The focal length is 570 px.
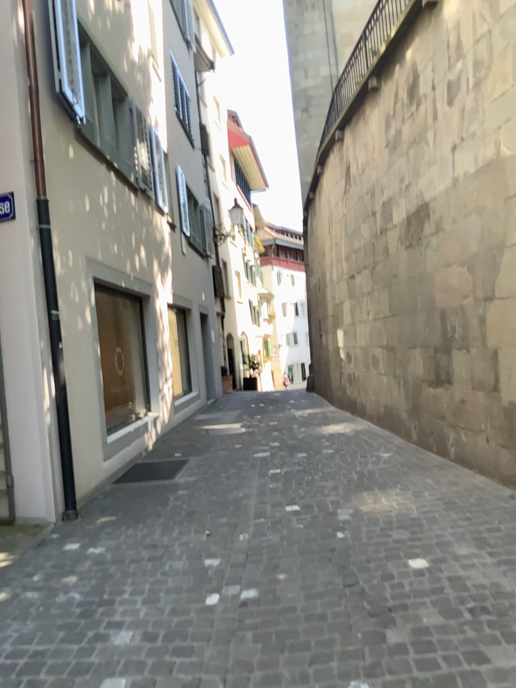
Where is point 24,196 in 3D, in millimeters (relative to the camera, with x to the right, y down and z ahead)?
(-1812, -1125, 4414)

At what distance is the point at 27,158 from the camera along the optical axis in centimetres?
448

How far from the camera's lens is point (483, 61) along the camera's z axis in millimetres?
4176

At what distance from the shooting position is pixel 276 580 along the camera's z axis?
9.94 feet

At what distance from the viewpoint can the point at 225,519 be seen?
13.7 ft

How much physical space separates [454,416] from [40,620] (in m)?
3.56

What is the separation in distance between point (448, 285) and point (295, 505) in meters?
2.21

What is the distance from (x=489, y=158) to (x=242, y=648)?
3.56 metres

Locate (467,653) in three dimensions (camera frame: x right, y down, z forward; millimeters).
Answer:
(804, 1199, 2205)

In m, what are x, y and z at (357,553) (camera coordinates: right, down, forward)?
(0.56, 1.21, 3.26)

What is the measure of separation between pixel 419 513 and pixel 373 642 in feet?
5.24

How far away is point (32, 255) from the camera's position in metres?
4.43

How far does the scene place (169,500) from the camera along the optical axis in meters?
4.78

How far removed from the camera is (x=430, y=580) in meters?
2.83

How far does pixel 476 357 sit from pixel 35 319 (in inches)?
136

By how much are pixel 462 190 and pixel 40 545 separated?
161 inches

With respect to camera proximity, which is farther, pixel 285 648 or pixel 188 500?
pixel 188 500

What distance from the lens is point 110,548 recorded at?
373cm

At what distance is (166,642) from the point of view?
252 cm
